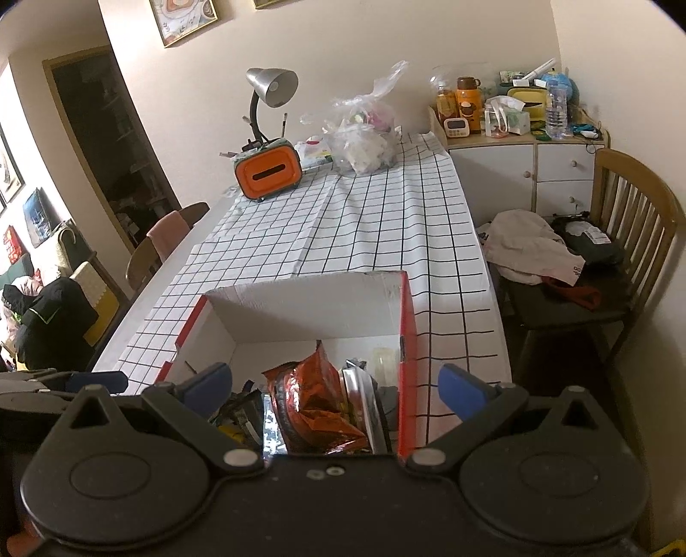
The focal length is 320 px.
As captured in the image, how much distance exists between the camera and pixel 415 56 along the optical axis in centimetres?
91.2

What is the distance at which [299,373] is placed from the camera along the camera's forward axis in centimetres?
24.7

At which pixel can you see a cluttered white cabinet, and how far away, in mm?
(527,158), 801 mm

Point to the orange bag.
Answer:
(315,393)

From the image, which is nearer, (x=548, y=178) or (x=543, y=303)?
(x=543, y=303)

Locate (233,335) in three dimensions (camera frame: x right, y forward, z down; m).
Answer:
(-0.158, 0.464, 0.066)

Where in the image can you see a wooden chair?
(621, 223)

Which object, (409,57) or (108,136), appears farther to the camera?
(108,136)

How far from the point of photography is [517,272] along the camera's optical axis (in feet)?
2.630

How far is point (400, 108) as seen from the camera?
3.487 ft

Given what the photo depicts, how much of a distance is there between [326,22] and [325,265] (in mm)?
988

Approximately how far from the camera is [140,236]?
317.1 cm

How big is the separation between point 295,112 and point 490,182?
78.8 cm

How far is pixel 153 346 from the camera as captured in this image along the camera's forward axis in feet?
1.762

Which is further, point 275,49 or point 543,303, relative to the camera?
point 275,49

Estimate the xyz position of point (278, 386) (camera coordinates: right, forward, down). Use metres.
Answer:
(-0.049, 0.255, 0.079)

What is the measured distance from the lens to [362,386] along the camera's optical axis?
0.306 m

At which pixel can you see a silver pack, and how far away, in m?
[358, 393], 0.301 m

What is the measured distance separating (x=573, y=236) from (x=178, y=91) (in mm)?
1637

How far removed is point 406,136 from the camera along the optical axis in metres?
1.028

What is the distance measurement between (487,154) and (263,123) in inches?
34.71
